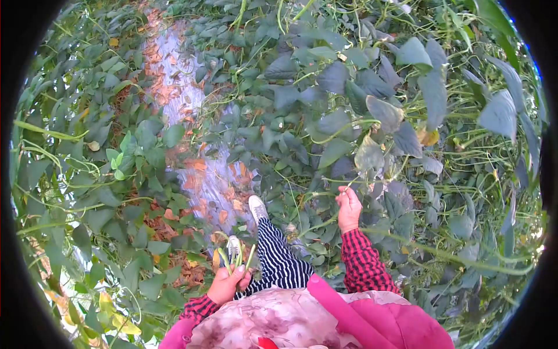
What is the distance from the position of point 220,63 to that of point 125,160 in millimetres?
751

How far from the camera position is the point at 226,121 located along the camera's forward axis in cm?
102.1

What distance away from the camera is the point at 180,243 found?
809 millimetres

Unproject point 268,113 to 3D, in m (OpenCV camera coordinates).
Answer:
(-0.069, -0.293, 0.892)

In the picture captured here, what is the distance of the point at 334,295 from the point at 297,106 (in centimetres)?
70.5

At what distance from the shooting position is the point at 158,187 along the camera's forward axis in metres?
0.644

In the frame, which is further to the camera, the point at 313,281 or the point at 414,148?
the point at 414,148

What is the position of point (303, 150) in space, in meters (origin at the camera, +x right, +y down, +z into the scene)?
(0.086, -0.079, 0.718)

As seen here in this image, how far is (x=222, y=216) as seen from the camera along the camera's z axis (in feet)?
3.360

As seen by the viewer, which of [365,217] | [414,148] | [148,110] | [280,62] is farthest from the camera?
[148,110]

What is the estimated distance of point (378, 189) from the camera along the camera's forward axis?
2.012 feet

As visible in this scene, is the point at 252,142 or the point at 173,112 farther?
the point at 173,112

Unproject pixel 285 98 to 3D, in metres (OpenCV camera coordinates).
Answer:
(0.011, -0.236, 0.560)

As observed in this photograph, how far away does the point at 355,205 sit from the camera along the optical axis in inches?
16.76

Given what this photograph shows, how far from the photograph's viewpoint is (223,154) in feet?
3.329

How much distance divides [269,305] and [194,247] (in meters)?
0.772

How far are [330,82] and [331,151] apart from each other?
26.8 cm

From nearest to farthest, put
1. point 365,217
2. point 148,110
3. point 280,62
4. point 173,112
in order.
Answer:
point 280,62 → point 365,217 → point 148,110 → point 173,112

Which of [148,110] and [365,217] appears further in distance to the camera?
[148,110]

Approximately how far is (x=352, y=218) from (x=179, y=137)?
64.5cm

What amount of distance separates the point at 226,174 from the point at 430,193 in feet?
3.311

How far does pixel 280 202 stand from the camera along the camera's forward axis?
3.478 feet

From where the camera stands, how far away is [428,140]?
30.4 cm
